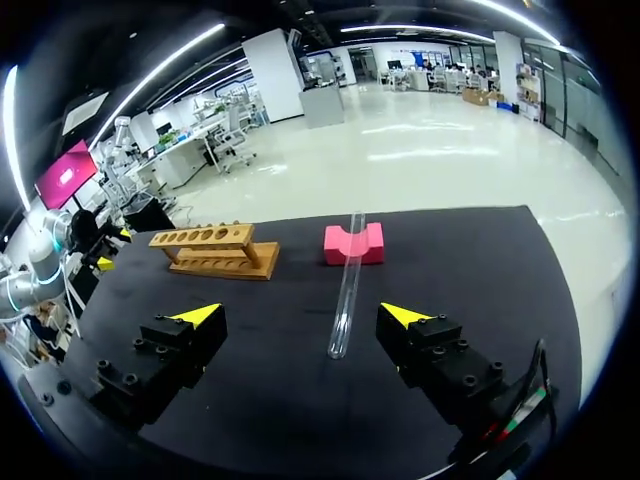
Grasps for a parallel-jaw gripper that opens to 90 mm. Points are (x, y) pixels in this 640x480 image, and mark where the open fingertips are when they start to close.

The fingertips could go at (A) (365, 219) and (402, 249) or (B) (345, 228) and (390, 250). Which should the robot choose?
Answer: B

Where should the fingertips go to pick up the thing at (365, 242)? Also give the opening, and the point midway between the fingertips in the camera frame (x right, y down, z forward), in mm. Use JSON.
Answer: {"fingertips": [[324, 260], [386, 248]], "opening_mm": 90, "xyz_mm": [68, 31, 292]}

